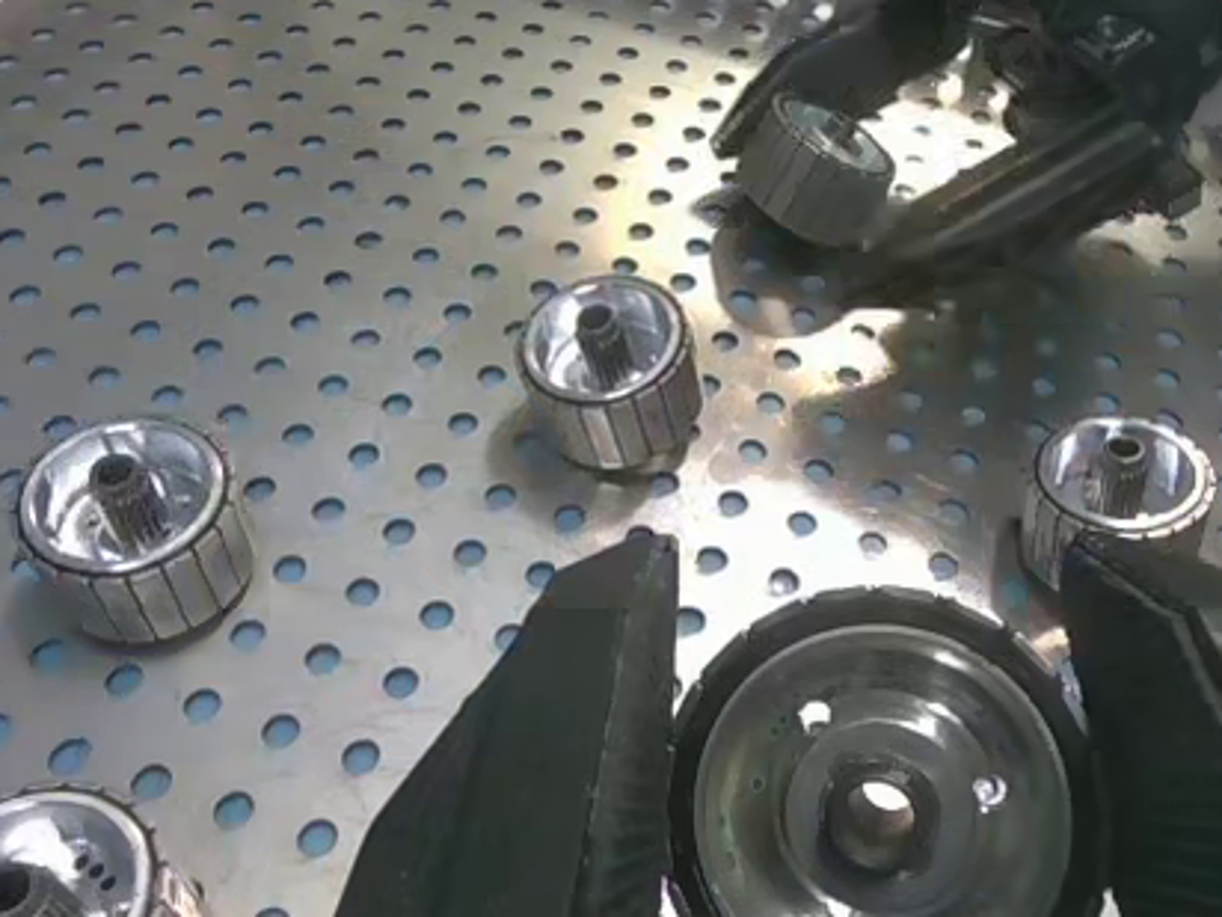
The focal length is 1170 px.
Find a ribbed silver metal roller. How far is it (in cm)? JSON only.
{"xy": [129, 517], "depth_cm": 19.7}
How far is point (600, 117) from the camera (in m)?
0.32
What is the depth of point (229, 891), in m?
0.18
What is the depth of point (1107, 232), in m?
0.30
